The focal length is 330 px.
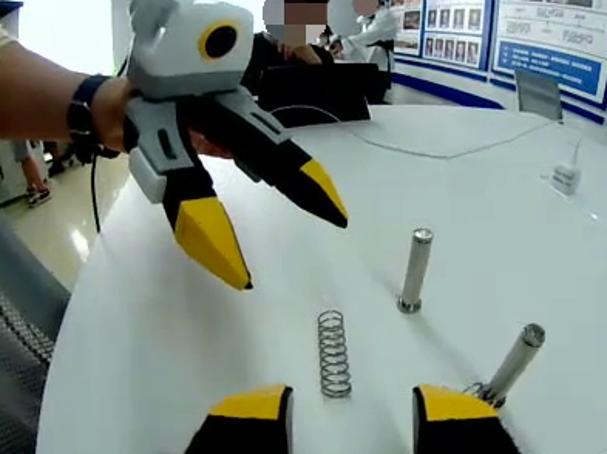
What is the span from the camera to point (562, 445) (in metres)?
0.098

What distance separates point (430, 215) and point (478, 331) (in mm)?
148

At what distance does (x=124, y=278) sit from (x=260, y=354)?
0.464 ft

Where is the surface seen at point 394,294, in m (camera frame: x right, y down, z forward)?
(0.062, 0.046, 0.213)

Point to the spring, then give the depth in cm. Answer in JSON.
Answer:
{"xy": [335, 351], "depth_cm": 17.7}

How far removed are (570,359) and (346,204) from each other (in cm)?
24.7

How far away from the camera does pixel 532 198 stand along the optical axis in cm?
33.2

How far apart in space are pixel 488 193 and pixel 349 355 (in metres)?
0.281

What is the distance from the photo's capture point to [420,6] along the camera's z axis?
9.606 ft

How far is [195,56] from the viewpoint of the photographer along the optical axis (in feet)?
0.540

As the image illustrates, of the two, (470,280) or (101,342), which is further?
(470,280)

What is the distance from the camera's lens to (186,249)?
14.5 centimetres

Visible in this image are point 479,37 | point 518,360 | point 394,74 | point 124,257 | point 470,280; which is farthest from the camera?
point 394,74

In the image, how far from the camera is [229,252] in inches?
5.52

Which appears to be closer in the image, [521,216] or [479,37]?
[521,216]

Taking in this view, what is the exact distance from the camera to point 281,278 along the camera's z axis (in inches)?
9.25

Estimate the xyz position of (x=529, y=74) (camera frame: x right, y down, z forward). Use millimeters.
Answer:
(1289, -929, 1429)

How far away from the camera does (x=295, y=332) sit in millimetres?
190
